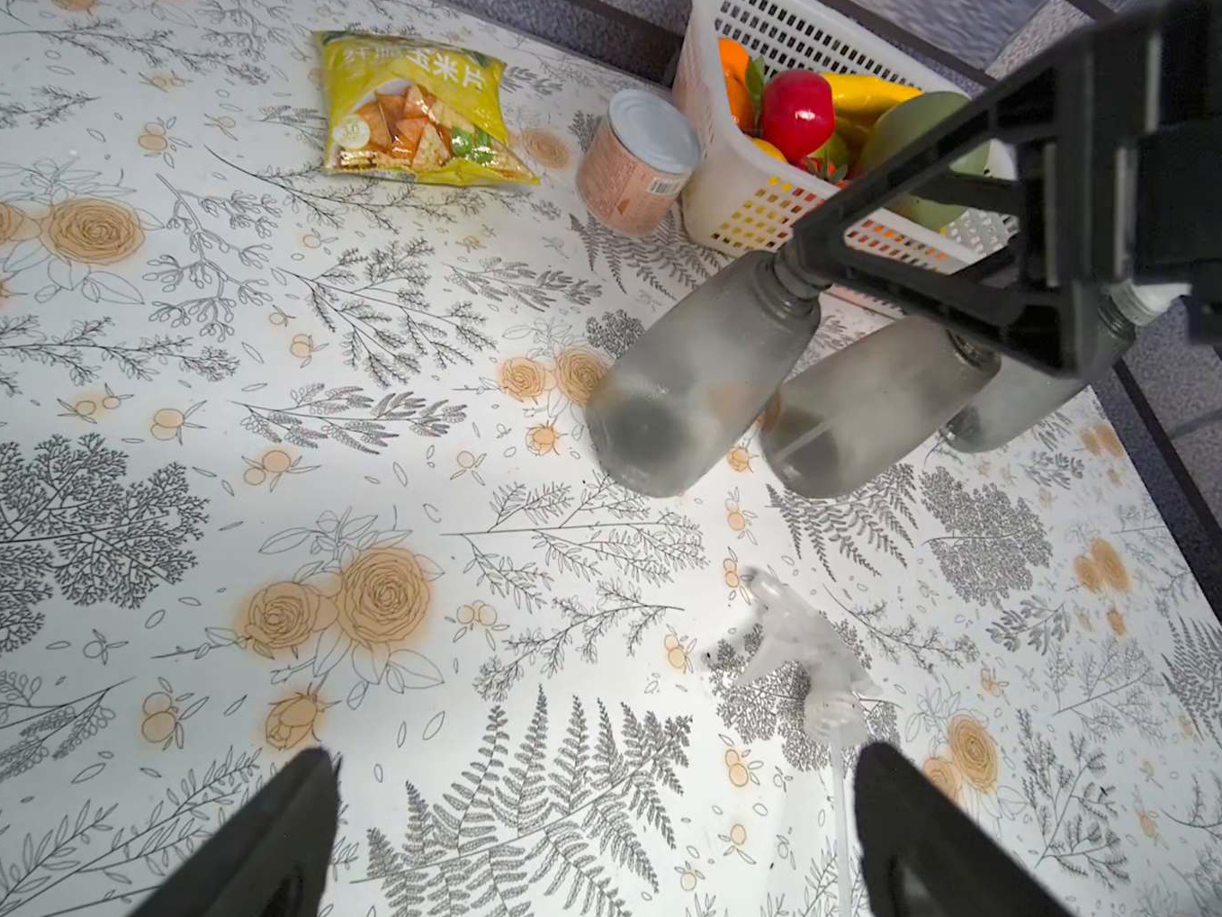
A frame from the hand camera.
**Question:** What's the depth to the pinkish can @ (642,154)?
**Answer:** It's about 41.2 cm away.

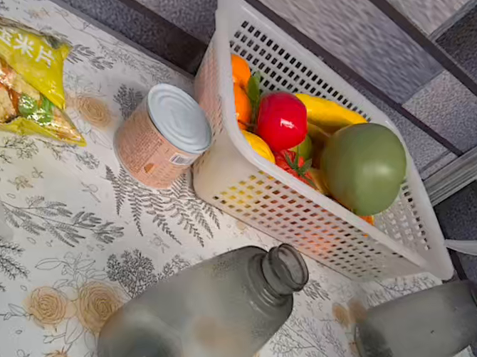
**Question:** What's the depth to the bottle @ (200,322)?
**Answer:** It's about 27.7 cm away.

